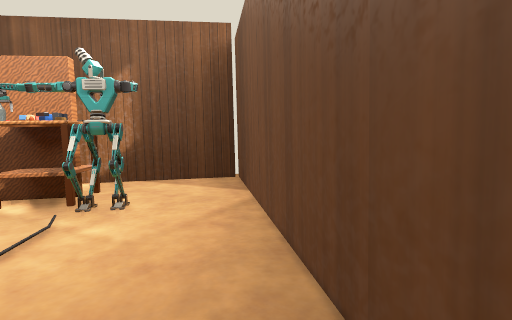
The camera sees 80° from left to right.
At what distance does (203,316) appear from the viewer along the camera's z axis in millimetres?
1027

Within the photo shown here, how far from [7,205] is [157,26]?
278.1 centimetres

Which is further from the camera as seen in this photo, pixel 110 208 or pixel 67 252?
pixel 110 208

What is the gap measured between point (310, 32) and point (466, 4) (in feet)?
2.568

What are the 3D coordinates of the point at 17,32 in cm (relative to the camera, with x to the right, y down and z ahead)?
(-306.4, -163.8, 389.2)

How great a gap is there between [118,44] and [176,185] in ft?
6.833

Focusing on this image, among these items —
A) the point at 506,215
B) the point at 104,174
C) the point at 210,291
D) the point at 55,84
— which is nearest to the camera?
the point at 506,215

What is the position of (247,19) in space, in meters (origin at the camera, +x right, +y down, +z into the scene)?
(-0.084, -1.386, 2.988)

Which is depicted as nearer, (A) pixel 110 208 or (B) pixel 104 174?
(A) pixel 110 208

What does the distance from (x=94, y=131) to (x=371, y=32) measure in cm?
242.2

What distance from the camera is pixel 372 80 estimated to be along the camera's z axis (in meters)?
0.774

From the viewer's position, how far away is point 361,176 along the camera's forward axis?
0.849 metres

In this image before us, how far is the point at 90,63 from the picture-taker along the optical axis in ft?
8.316

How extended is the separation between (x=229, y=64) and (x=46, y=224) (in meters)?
3.038

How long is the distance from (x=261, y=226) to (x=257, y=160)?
0.797 metres

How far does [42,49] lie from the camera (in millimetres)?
3951

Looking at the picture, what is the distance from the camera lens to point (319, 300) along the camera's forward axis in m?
1.109

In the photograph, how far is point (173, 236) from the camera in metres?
1.860

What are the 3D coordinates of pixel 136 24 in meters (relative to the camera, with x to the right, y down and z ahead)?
(-1.618, -1.834, 4.102)

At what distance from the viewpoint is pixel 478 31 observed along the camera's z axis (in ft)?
1.539

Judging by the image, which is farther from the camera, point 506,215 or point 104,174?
point 104,174

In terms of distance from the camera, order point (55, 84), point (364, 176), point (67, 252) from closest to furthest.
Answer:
1. point (364, 176)
2. point (67, 252)
3. point (55, 84)

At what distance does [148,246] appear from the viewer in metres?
1.700
